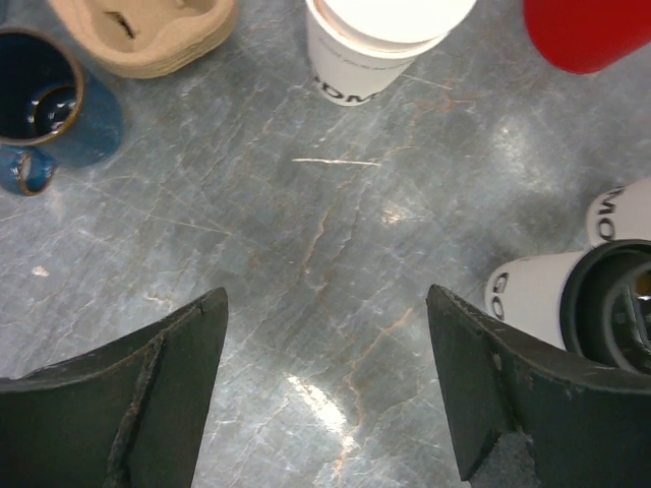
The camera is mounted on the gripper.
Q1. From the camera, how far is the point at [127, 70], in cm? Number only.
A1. 24.5

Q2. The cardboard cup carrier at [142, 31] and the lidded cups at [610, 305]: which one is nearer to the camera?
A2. lidded cups

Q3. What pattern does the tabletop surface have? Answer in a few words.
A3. Grey, marble-like with veins

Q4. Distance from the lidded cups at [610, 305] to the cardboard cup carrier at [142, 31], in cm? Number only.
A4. 34.3

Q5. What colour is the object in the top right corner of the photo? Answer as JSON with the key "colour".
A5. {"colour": "red"}

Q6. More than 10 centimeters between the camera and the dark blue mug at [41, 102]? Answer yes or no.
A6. Yes.

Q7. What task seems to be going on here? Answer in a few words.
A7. Handling or sorting cups

